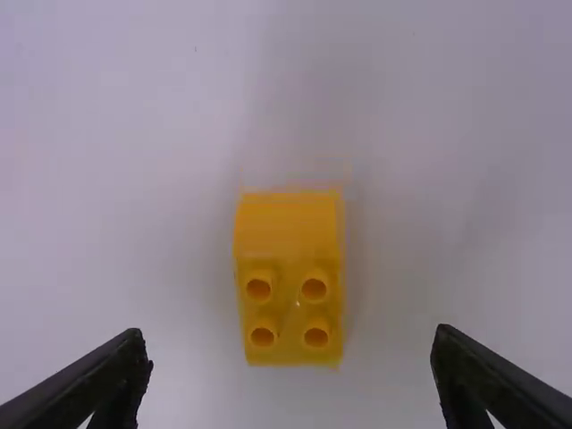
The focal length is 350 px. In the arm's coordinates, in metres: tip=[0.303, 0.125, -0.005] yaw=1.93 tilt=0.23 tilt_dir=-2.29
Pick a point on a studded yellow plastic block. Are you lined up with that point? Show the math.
Studded yellow plastic block: pixel (290, 241)
Where the gripper would land: (292, 329)
Offset right in the image: about -0.001 m
Offset up in the image: about 0.027 m
Image right, in the arm's axes = (cos(yaw), sin(yaw)) = (cos(1.93), sin(1.93)) = (-0.352, 0.936)
Image up, in the arm's axes = (-sin(yaw), cos(yaw)) = (-0.936, -0.352)
Move = offset right * image right + offset up * image up = -0.001 * (-0.352, 0.936) + 0.027 * (-0.936, -0.352) = (-0.025, -0.010) m
Goal = tip + move = (0.303, 0.125) + (-0.025, -0.010) = (0.278, 0.115) m
Distance to move = sqrt((-0.025)^2 + (-0.010)^2) = 0.027 m
Lined up (within 0.02 m)? 0.027 >= 0.02, so no
